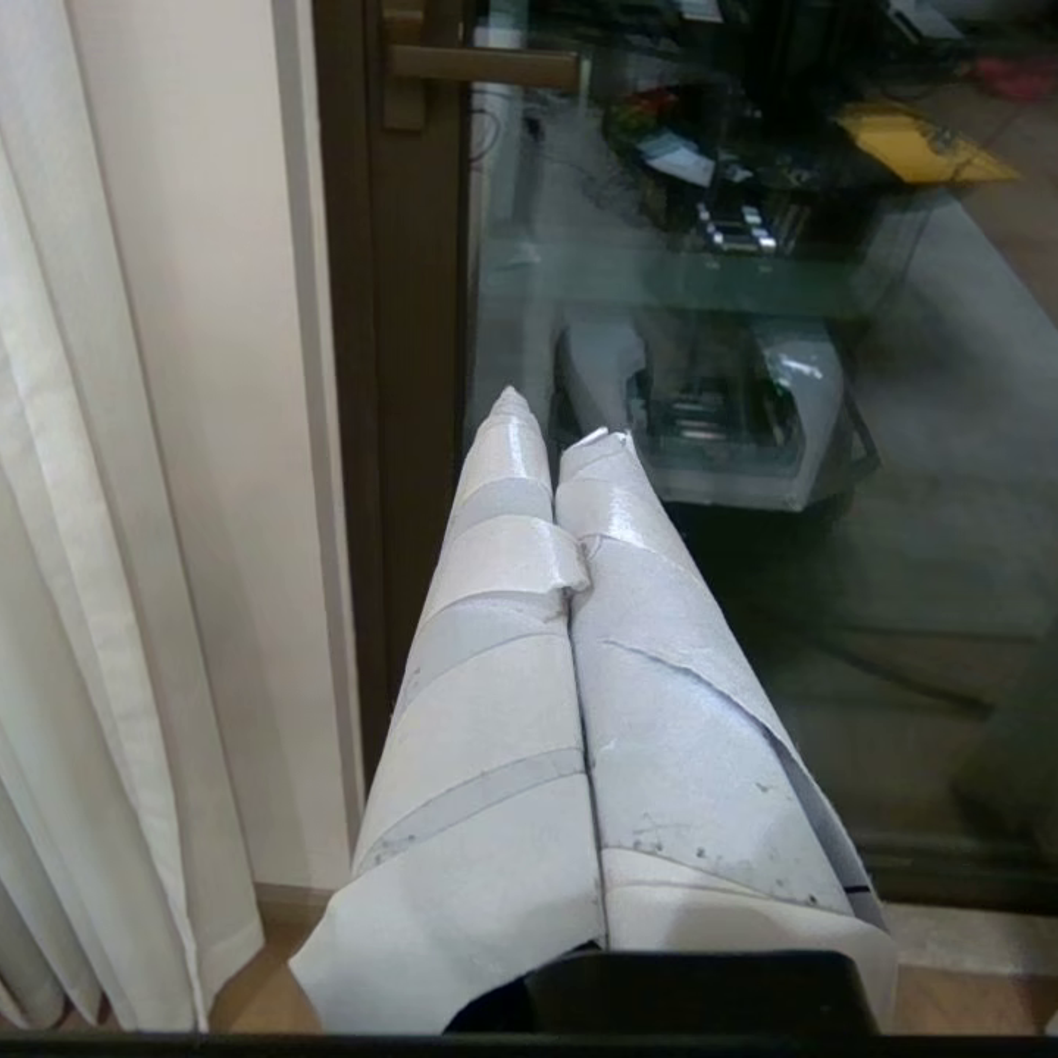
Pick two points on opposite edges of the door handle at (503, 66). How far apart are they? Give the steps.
True size: about 11.9 cm
Edges: (384, 66), (579, 66)
Apparent size = 579 - 384 = 195 px
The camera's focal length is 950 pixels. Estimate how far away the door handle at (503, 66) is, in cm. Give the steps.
Depth = focal length * true size / apparent size = 950 * 11.9 / 195 = 58.0 cm
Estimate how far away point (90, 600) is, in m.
0.665
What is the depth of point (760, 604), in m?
0.968
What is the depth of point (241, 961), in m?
1.178
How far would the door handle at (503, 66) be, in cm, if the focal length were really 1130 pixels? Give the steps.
Depth = focal length * true size / apparent size = 1130 * 11.9 / 195 = 69.0 cm
